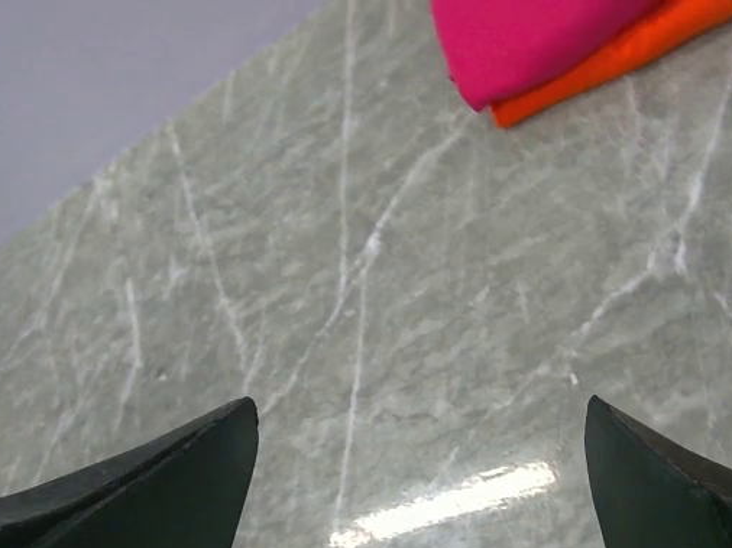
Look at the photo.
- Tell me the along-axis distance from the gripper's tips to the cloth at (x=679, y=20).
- Approximately 28.1 cm
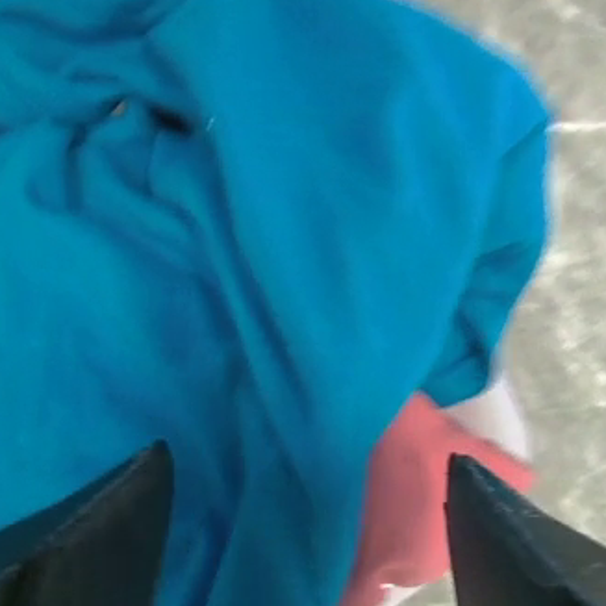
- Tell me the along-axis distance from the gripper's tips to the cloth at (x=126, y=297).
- Approximately 8.1 cm
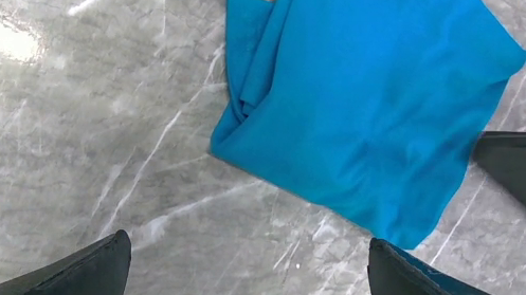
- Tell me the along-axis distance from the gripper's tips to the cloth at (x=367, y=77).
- Approximately 17.7 cm
